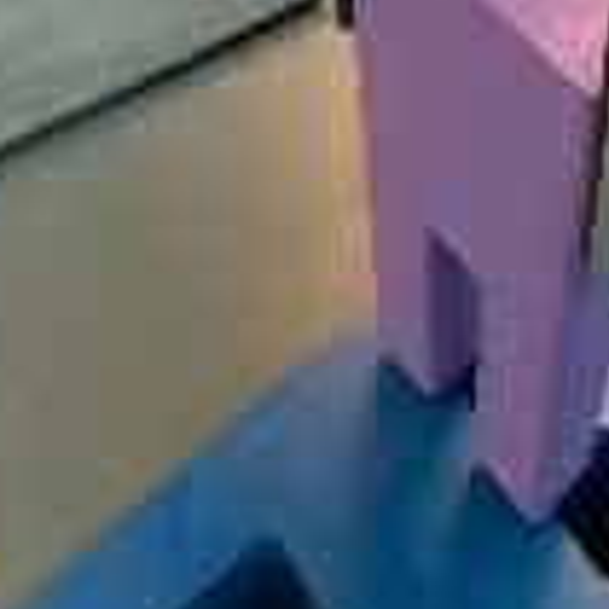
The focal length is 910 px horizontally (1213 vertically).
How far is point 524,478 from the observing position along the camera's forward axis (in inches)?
7.07

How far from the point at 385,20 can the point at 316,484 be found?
0.091 meters

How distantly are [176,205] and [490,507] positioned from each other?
0.502ft

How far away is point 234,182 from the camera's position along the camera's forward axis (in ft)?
1.037

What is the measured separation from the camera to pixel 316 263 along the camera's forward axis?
0.976 ft

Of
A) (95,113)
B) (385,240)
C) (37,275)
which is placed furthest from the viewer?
(95,113)

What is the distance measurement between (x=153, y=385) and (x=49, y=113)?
93 millimetres

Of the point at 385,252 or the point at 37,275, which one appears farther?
the point at 37,275

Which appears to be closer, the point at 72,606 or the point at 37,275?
the point at 72,606

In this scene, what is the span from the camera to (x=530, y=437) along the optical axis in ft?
0.549

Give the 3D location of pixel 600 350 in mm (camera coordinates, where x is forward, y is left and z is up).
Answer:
(154, -52, -6)

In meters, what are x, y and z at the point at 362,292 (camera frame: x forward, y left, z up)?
(0.290, -0.019, 0.003)

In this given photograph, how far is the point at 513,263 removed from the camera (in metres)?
0.142

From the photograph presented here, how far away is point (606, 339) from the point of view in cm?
15.3

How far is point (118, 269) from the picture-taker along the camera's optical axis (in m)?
0.302

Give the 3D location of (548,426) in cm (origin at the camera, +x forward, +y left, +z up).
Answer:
(16.2, -4.5, -1.7)

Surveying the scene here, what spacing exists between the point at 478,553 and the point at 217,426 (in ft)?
0.331

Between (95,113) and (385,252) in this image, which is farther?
(95,113)

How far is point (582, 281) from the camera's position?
0.135 m

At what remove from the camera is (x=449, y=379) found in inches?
8.30

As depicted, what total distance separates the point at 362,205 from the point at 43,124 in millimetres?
112

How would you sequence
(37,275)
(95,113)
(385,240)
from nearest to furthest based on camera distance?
(385,240) < (37,275) < (95,113)

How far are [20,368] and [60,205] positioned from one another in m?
0.049
